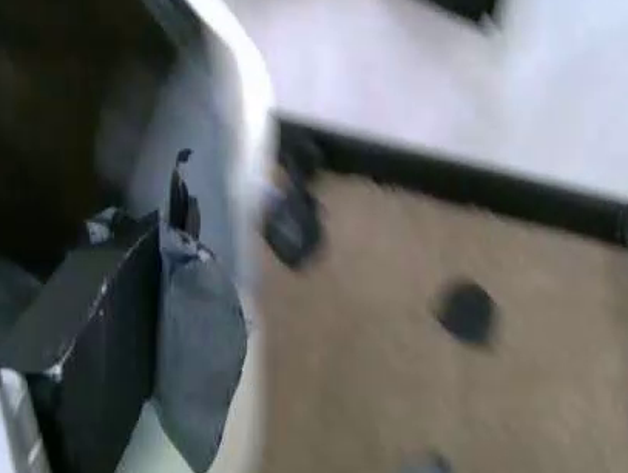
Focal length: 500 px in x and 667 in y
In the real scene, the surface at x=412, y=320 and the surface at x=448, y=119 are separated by 17.2 cm, point to point.
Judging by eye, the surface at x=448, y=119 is 54.9 cm from the camera.
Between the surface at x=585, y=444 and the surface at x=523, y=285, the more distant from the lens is the surface at x=523, y=285.
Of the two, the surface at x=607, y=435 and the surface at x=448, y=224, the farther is the surface at x=448, y=224.
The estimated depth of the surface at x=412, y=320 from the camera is 53.8 cm.
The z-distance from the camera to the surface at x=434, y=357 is 51.6 cm.
